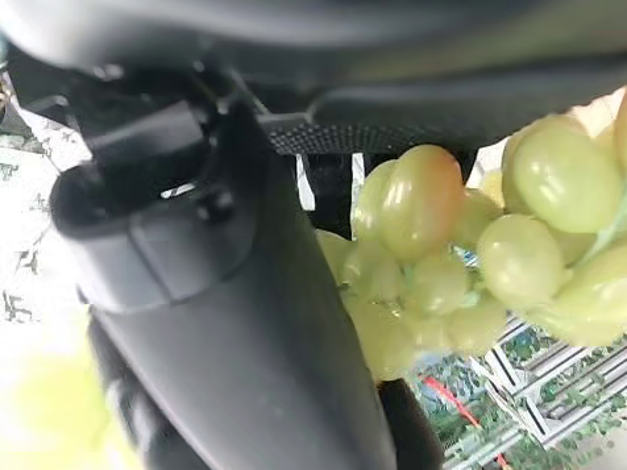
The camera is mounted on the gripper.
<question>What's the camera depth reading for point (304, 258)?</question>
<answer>Roughly 7.0 centimeters.</answer>
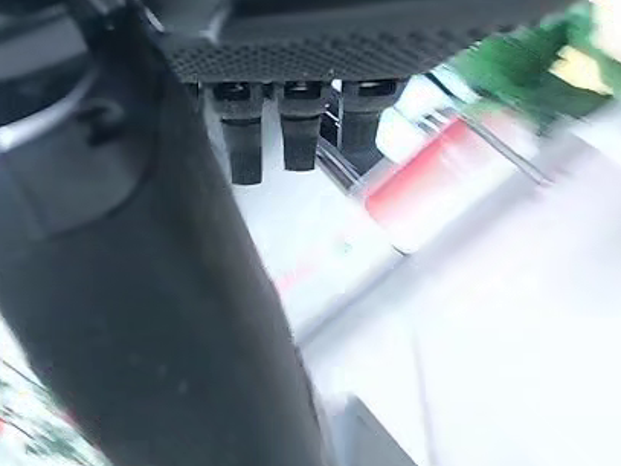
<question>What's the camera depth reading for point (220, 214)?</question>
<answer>Roughly 7.6 centimeters.</answer>
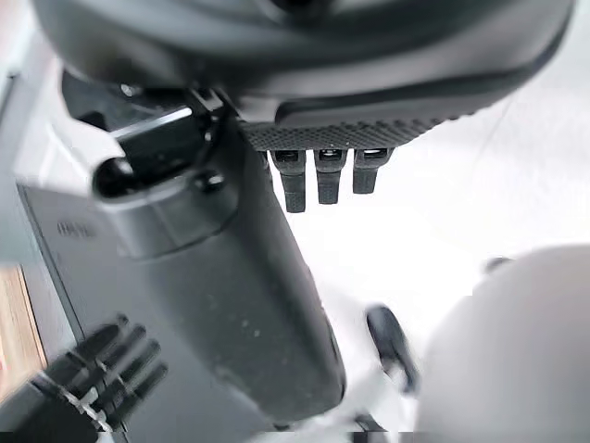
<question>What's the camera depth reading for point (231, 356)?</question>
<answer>Roughly 8.3 centimeters.</answer>
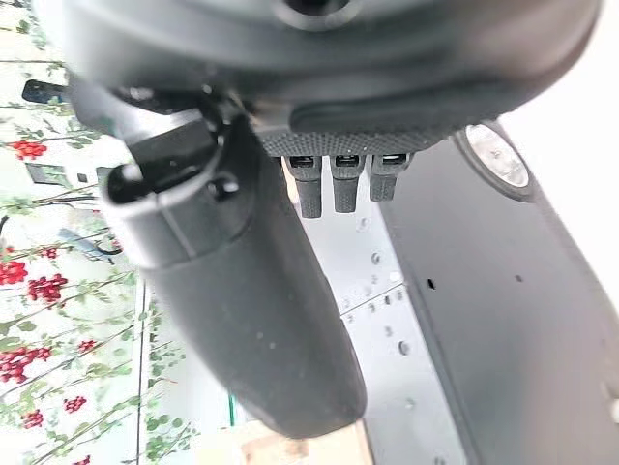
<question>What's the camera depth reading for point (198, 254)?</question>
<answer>Roughly 5.8 centimeters.</answer>
